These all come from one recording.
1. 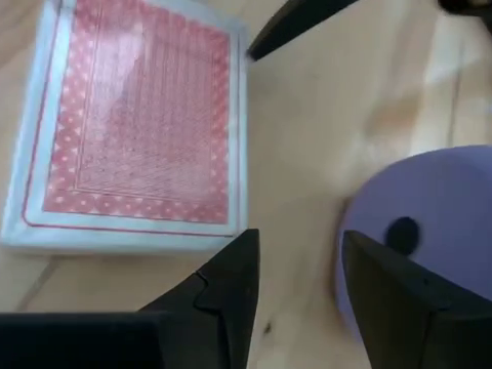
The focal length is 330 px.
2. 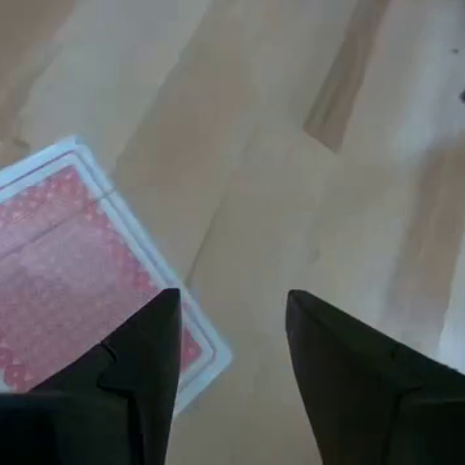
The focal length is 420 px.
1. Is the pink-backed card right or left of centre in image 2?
Left
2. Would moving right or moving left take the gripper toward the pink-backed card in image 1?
Left
